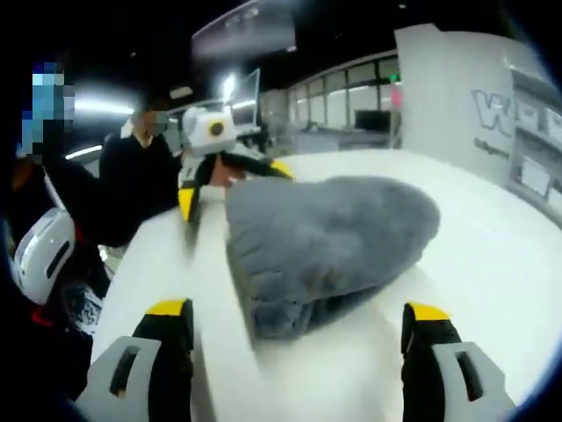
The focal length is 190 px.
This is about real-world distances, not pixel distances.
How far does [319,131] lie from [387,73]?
7.164ft

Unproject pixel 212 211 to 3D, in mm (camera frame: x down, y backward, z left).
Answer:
(-15, -325, 147)

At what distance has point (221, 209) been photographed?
330mm

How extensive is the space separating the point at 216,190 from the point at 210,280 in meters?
0.312

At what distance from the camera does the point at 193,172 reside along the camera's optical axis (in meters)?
0.223

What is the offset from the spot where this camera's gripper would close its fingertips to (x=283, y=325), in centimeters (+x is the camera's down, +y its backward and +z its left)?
(0.7, 3.1, 1.6)

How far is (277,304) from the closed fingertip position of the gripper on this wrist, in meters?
0.038

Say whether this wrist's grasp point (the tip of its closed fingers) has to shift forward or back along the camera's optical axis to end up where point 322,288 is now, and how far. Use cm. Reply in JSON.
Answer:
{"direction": "back", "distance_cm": 2.5}

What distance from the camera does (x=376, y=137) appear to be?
2.156 metres

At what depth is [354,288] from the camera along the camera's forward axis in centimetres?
10.8

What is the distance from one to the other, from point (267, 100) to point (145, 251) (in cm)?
596.9

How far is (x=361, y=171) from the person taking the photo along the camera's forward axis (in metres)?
0.489

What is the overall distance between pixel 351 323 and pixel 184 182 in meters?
0.247

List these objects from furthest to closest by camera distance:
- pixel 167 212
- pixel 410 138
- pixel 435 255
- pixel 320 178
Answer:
pixel 410 138 > pixel 320 178 > pixel 167 212 > pixel 435 255

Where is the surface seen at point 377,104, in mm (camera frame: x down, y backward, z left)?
(-2334, -2968, -1722)

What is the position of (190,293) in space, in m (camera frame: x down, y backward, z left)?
(0.075, -0.159, 0.104)

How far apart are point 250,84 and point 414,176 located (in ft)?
2.200

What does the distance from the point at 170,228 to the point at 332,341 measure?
306 millimetres

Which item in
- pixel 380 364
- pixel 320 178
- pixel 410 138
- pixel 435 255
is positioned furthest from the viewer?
pixel 410 138

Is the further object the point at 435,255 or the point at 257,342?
the point at 435,255

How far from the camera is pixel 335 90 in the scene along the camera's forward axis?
3787mm

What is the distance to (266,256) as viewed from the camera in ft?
0.363

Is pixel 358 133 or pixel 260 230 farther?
pixel 358 133

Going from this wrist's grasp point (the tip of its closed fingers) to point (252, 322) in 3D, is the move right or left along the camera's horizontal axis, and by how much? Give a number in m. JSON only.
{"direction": "left", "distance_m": 0.043}

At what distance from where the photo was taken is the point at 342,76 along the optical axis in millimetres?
3434

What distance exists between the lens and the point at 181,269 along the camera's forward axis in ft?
0.624

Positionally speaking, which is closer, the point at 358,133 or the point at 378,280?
the point at 378,280
